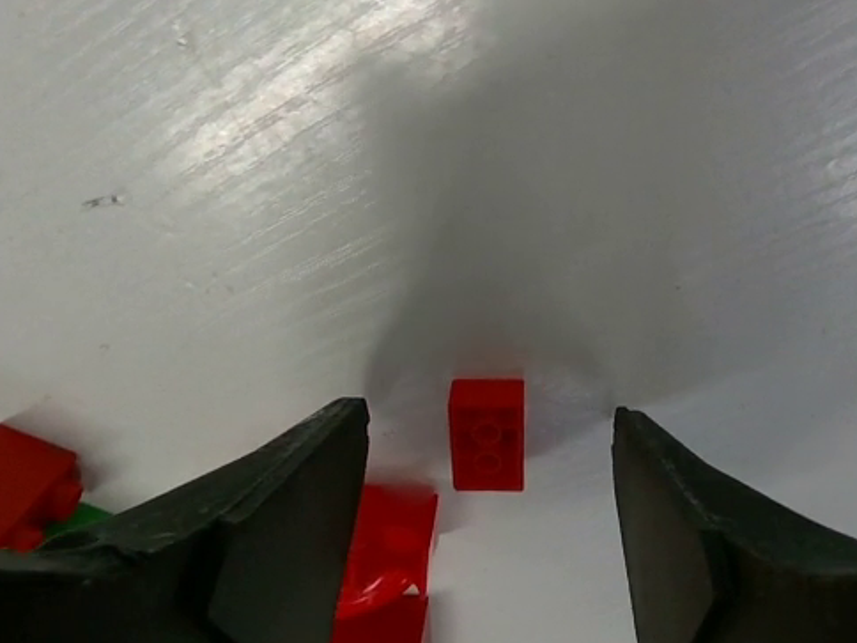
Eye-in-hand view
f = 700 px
please estimate depth for the small red brick at [486, 433]
1: 14.9 cm
2: 23.9 cm
3: 9.3 cm
Answer: 1
How wide must the gripper open to fit around the small red brick at [486, 433]?
Answer: 1.6 cm.
What would the small red brick at [486, 433] measure tip to tip?
1: 3.8 cm
2: 2.5 cm
Answer: 2
